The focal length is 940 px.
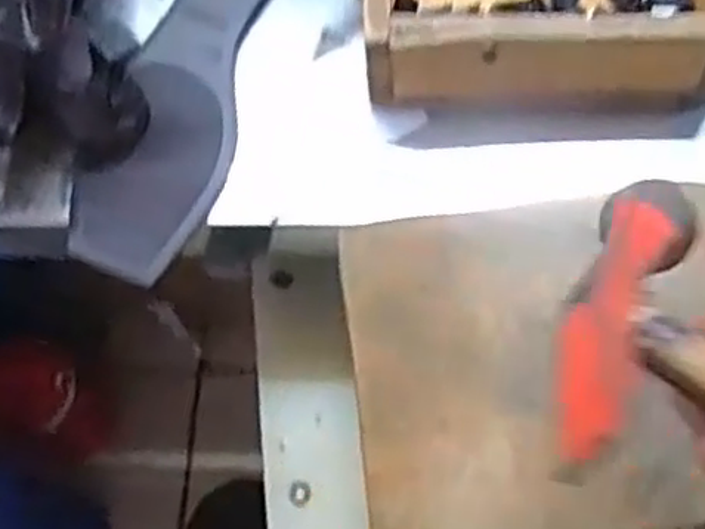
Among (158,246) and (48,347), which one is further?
(48,347)

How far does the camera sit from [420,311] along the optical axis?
1.326 feet

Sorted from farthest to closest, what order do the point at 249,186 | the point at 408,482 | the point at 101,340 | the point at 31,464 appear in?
1. the point at 101,340
2. the point at 31,464
3. the point at 249,186
4. the point at 408,482

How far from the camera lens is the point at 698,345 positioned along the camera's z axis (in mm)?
287

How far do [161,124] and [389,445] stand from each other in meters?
0.204

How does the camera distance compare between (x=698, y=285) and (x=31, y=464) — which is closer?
(x=698, y=285)

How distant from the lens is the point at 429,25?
1.423ft

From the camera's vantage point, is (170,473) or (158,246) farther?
(170,473)

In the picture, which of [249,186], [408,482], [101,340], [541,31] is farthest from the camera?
[101,340]

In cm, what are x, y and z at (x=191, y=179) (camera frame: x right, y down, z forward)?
(-7.9, -4.3, 47.8)

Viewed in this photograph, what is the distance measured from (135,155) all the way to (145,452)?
2.531 feet

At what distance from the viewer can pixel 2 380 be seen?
98.2 cm

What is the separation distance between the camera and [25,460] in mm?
1015

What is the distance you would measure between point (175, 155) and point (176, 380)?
31.68 inches

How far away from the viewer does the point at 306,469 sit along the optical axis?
54.0cm

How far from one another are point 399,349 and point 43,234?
0.235m

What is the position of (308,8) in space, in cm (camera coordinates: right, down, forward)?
(-2.8, -16.1, 58.6)

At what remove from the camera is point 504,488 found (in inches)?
15.12

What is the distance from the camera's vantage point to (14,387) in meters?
0.998

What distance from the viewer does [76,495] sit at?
1.092m

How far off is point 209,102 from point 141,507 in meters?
0.794

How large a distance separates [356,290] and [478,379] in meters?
0.064

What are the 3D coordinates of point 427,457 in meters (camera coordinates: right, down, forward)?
(0.031, 0.078, 0.390)
